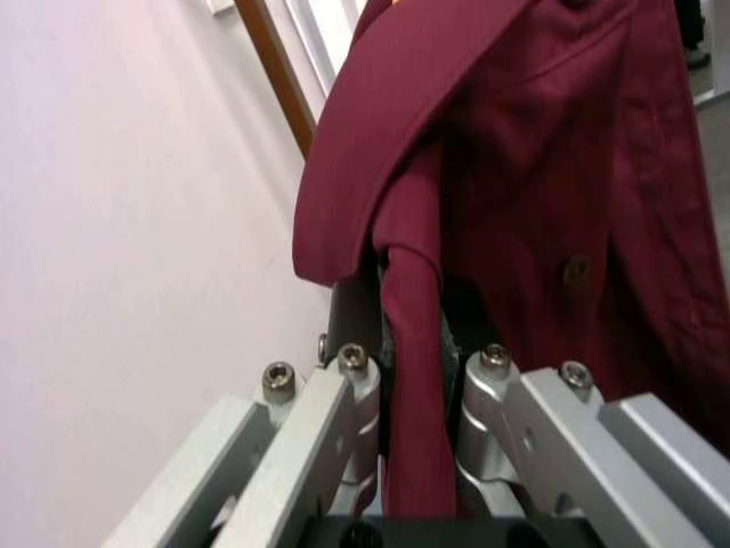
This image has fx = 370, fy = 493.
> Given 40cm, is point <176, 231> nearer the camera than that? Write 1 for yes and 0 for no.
0
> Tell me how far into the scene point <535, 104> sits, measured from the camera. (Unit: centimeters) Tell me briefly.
From the lens, point <535, 104> is about 12.9cm away.
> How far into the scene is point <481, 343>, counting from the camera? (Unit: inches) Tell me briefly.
Measured from the camera, point <481, 343> is 4.0in away.
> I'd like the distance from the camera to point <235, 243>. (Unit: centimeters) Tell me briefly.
The z-distance from the camera to point <235, 243> is 68.7cm.
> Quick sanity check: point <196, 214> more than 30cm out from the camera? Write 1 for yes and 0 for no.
1
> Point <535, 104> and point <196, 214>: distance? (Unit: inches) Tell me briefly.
Point <196, 214> lies at a distance from point <535, 104> of about 23.7in.
